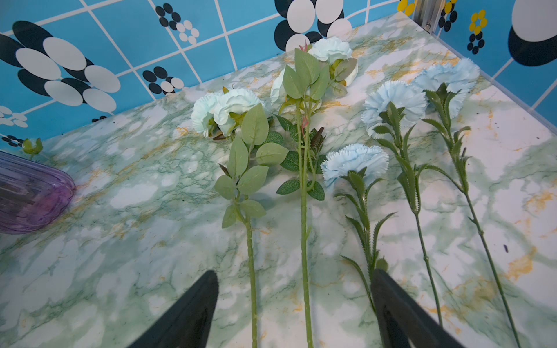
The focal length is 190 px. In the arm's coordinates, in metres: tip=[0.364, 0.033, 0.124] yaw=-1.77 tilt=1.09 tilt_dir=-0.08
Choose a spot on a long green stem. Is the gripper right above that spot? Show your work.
Long green stem: pixel (426, 259)
Spot straight below the gripper: (315, 299)
Error right in the picture ≈ 0.107 m
Error up in the picture ≈ 0.030 m
Picture right, in the arm's axes = (cos(yaw), sin(yaw)) = (cos(-1.77), sin(-1.77)) = (-0.198, -0.980)
Picture up, in the arm's axes = (-sin(yaw), cos(yaw)) = (0.980, -0.198)
Move = error right × picture right + error up × picture up = 0.107 × (-0.198, -0.980) + 0.030 × (0.980, -0.198) = (0.008, -0.111) m
Goal = tip + move = (0.364, 0.033) + (0.008, -0.111) = (0.372, -0.078) m
Distance to move = √(0.008² + (-0.111)²) = 0.111 m
Lined up (within 0.02 m)? 0.111 ≥ 0.02, so no
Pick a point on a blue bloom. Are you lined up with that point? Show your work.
Blue bloom: pixel (358, 156)
Spot straight below the gripper: (315, 299)
Error right in the picture ≈ 0.057 m
Error up in the picture ≈ 0.112 m
Picture right, in the arm's axes = (cos(yaw), sin(yaw)) = (cos(-1.77), sin(-1.77)) = (-0.198, -0.980)
Picture up, in the arm's axes = (-sin(yaw), cos(yaw)) = (0.980, -0.198)
Move = error right × picture right + error up × picture up = 0.057 × (-0.198, -0.980) + 0.112 × (0.980, -0.198) = (0.098, -0.078) m
Goal = tip + move = (0.364, 0.033) + (0.098, -0.078) = (0.462, -0.045) m
Distance to move = √(0.098² + (-0.078)²) = 0.125 m
Lined up (within 0.02 m)? 0.125 ≥ 0.02, so no
